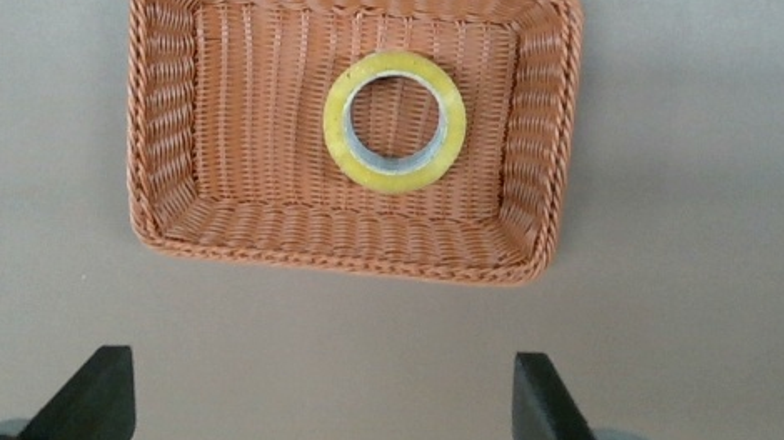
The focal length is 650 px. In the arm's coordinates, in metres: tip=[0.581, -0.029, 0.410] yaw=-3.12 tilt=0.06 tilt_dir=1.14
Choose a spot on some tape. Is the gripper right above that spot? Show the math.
Tape: pixel (384, 174)
Spot straight below the gripper: (365, 157)
Gap right in the image: about 0.016 m
Gap up in the image: about -0.013 m
Image right, in the arm's axes = (cos(yaw), sin(yaw)) = (cos(-3.12), sin(-3.12)) = (-1.000, -0.022)
Image up, in the arm's axes = (-sin(yaw), cos(yaw)) = (0.022, -1.000)
Move = gap right * image right + gap up * image up = 0.016 * (-1.000, -0.022) + (-0.013) * (0.022, -1.000) = (-0.016, 0.013) m
New position = tip + move = (0.581, -0.029) + (-0.016, 0.013) = (0.565, -0.016) m
Distance to move = sqrt((-0.016)^2 + 0.013^2) = 0.021 m
Lined up (within 0.02 m)? 0.021 >= 0.02, so no
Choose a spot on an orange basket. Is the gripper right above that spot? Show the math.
Orange basket: pixel (244, 37)
Spot straight below the gripper: (365, 157)
Gap right in the image: about -0.102 m
Gap up in the image: about 0.098 m
Image right, in the arm's axes = (cos(yaw), sin(yaw)) = (cos(-3.12), sin(-3.12)) = (-1.000, -0.022)
Image up, in the arm's axes = (-sin(yaw), cos(yaw)) = (0.022, -1.000)
Move = gap right * image right + gap up * image up = -0.102 * (-1.000, -0.022) + 0.098 * (0.022, -1.000) = (0.104, -0.096) m
New position = tip + move = (0.581, -0.029) + (0.104, -0.096) = (0.685, -0.125) m
Distance to move = sqrt(0.104^2 + (-0.096)^2) = 0.142 m
Lined up (within 0.02 m)? 0.142 >= 0.02, so no
